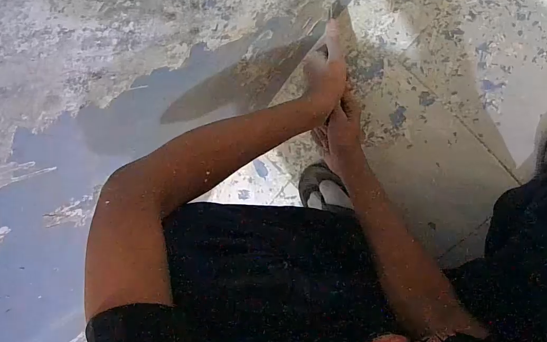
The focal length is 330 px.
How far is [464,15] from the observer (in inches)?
15.24

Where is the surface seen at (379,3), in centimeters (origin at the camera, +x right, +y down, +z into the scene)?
(15.7, -27.0, 45.2)

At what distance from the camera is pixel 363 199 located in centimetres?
42.7

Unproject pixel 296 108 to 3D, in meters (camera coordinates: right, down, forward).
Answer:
(0.024, -0.068, 0.352)

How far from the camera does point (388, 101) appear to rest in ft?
1.615

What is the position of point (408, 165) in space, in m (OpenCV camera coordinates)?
(0.221, -0.007, 0.503)

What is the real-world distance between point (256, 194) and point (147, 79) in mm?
421

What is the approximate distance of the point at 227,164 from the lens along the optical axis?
323 millimetres

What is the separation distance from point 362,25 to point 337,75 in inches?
5.92

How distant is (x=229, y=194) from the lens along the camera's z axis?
2.398ft

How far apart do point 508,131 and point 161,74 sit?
486 mm

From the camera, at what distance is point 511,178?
1.371 ft

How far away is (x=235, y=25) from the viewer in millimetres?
337

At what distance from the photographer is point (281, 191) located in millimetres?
655

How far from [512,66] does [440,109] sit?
0.138 metres

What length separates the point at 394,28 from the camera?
45.1cm

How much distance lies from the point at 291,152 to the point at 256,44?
0.257 meters
